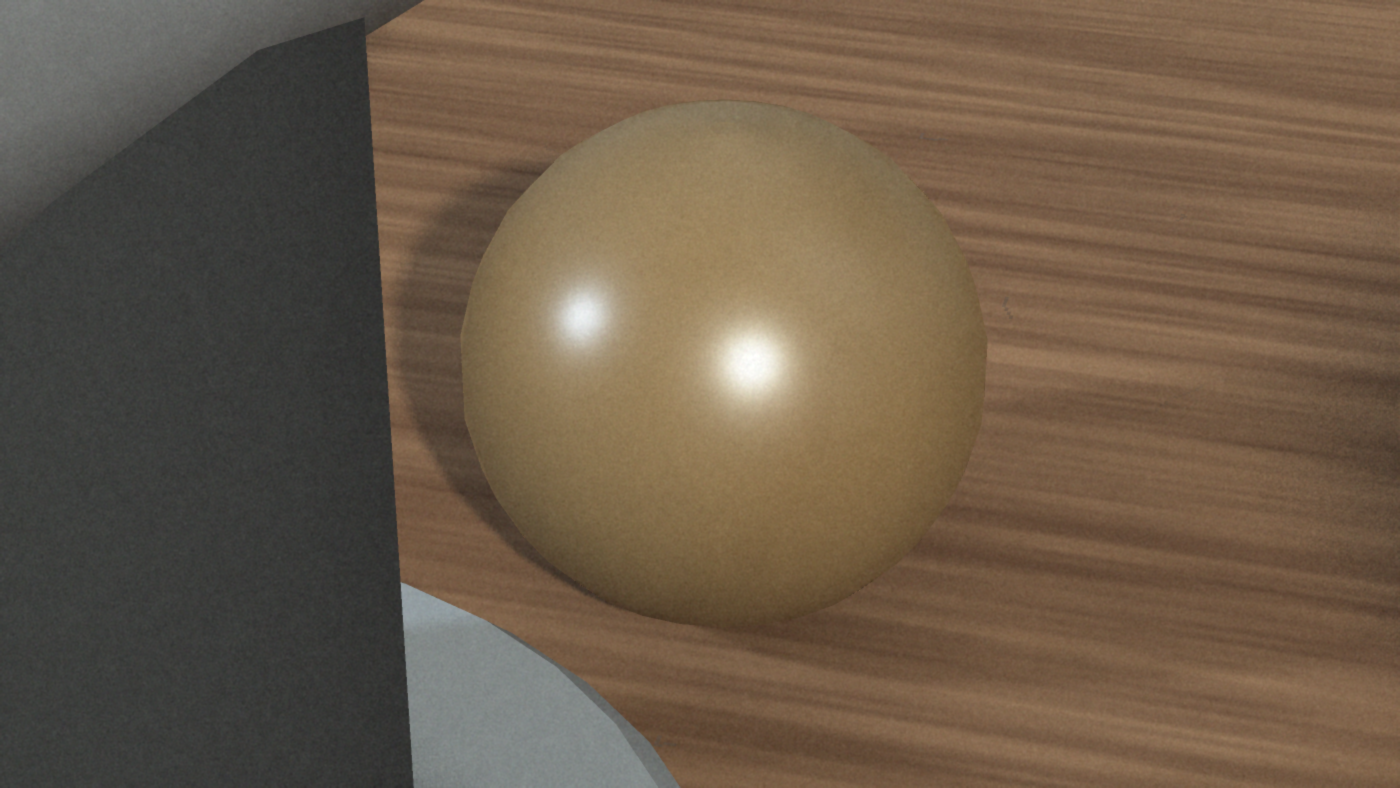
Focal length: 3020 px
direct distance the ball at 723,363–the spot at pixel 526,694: 5 centimetres
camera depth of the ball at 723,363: 35 centimetres
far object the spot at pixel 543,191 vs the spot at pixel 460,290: the spot at pixel 460,290
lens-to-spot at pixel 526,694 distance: 32 centimetres
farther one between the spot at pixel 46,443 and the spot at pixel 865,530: the spot at pixel 865,530
